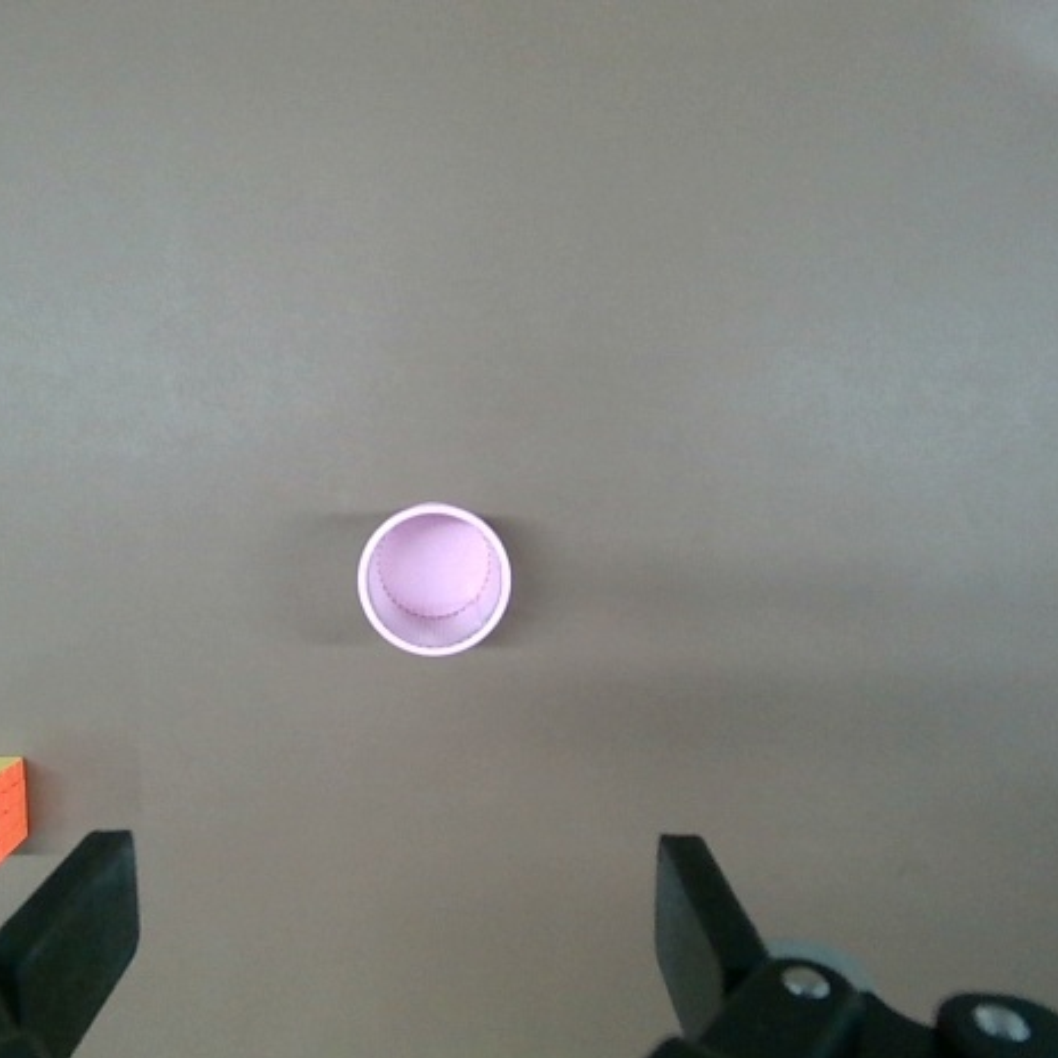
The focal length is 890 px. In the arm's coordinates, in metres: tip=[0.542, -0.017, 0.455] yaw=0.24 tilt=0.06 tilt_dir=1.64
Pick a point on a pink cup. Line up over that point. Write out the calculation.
Pink cup: at (434, 578)
Going straight down, the gripper lands at: (432, 635)
Gap right in the image: about 0.001 m
Gap up in the image: about 0.034 m
Image right, in the arm's axes = (cos(yaw), sin(yaw)) = (cos(0.24), sin(0.24)) = (0.971, 0.238)
Image up, in the arm's axes = (-sin(yaw), cos(yaw)) = (-0.238, 0.971)
Move = gap right * image right + gap up * image up = 0.001 * (0.971, 0.238) + 0.034 * (-0.238, 0.971) = (-0.007, 0.033) m
Target = tip + move = (0.542, -0.017) + (-0.007, 0.033) = (0.535, 0.016) m
Length of the move = sqrt((-0.007)^2 + 0.033^2) = 0.034 m
Lined up to begin with (within 0.02 m)? 0.034 >= 0.02, so no
